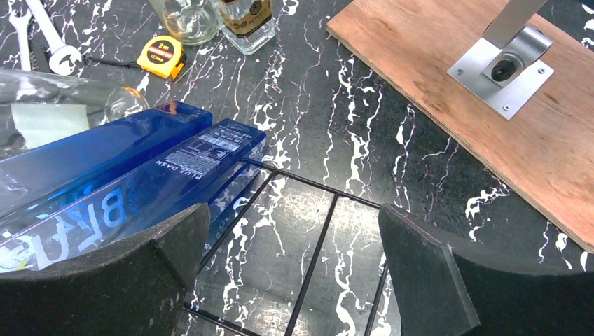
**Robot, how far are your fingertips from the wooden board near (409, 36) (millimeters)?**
379 millimeters.

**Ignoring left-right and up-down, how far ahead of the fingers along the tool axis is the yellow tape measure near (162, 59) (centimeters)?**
31.4 centimeters.

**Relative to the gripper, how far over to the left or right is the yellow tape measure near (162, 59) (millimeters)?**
Left by 184 millimeters.

